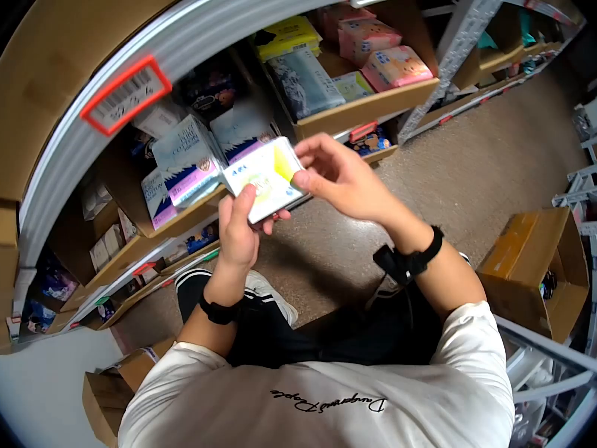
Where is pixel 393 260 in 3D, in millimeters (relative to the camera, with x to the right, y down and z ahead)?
(142, 55, 322)

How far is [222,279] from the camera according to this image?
11.70 inches

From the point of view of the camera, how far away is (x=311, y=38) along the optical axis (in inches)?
13.15

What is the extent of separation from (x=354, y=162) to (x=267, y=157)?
99 mm

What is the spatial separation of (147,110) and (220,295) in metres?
0.291

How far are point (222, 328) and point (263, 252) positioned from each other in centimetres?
62.7

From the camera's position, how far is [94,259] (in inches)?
16.80

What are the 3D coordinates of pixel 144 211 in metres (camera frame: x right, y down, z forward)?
(-0.308, -0.025, 0.384)

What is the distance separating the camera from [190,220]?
450 mm

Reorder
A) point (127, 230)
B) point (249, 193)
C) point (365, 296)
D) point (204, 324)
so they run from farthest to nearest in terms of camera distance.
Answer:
point (365, 296) > point (127, 230) > point (204, 324) > point (249, 193)

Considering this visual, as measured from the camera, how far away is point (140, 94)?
11.9cm

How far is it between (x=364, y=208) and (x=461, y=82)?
50.0 centimetres

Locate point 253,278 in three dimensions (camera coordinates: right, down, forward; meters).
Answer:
(-0.179, 0.218, 0.887)

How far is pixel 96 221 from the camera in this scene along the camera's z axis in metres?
0.485

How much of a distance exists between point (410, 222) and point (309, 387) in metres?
0.253

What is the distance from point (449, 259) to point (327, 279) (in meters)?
0.658

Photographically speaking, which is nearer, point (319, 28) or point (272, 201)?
point (272, 201)

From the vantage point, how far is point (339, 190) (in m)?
0.252

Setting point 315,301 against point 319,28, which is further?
point 315,301

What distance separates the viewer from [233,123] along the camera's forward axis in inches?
14.64

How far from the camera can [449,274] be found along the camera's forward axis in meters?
0.264

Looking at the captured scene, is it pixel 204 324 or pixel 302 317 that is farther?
pixel 302 317

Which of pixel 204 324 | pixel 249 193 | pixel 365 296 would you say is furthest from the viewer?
pixel 365 296
